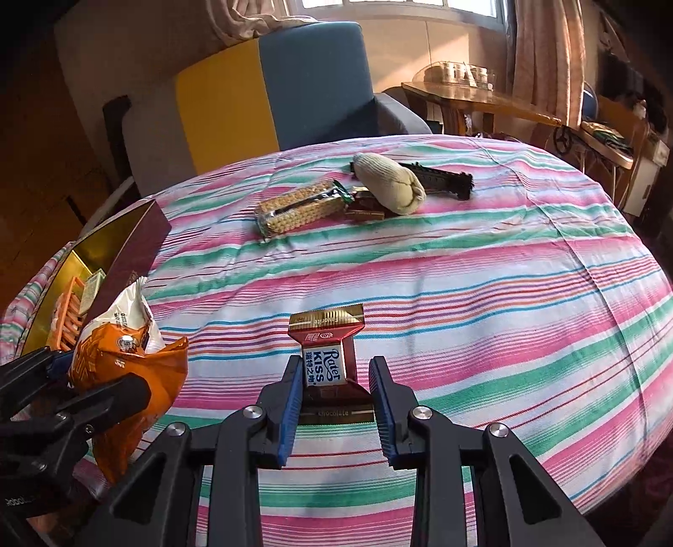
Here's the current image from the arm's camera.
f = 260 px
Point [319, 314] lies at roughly 13.2 cm from the camera.
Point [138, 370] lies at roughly 9.0 cm from the camera.
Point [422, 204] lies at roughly 25.9 cm from the camera.
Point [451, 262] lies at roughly 20.0 cm from the camera.
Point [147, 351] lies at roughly 10.2 cm from the camera.
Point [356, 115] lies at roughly 76.8 cm from the camera.
